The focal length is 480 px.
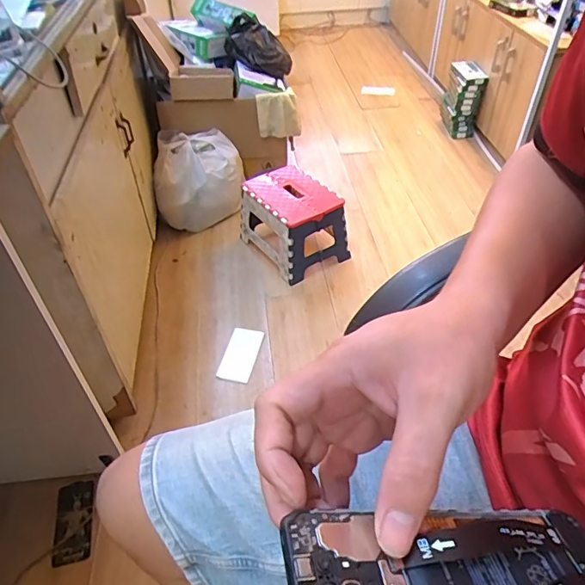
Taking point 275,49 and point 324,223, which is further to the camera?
point 275,49

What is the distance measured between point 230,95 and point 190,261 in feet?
2.015

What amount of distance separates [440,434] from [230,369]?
1.021 meters

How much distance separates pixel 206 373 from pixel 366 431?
0.975 m

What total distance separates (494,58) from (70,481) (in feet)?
6.386

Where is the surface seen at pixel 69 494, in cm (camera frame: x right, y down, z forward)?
(-46.5, 42.0, 100.1)

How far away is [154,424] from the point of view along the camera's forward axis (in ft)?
3.661

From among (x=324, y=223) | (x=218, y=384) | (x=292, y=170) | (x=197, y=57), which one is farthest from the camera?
(x=197, y=57)

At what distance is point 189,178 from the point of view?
1536mm

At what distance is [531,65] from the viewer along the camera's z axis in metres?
1.593

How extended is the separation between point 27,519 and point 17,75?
0.817 m

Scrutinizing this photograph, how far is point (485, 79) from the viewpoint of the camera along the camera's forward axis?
186.4 cm

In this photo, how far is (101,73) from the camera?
1.178 metres

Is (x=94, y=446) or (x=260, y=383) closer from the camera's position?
(x=94, y=446)

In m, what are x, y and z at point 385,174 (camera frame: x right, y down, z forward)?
(0.366, -0.464, 1.884)

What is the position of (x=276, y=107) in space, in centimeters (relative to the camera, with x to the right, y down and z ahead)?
(-5.4, -63.0, 164.2)

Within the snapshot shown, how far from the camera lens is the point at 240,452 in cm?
43.6

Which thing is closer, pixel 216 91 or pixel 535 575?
pixel 535 575

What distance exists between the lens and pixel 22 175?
0.645 metres

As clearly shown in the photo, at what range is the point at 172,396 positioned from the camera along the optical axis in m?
1.166

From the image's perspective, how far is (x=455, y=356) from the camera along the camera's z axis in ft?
0.757

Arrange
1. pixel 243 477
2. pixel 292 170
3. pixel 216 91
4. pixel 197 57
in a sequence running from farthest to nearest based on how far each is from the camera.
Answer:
pixel 197 57
pixel 216 91
pixel 292 170
pixel 243 477

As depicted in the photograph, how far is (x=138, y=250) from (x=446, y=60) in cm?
169.4
